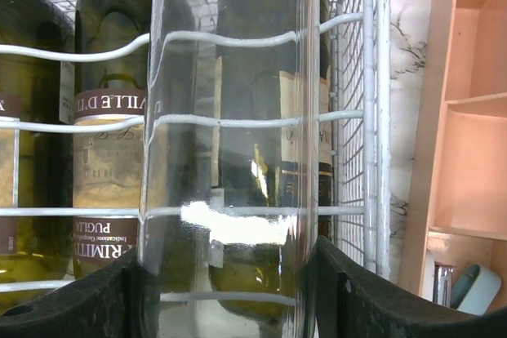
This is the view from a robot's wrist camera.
finger-to-bottle @ column 7, row 163 gap (mm)	164
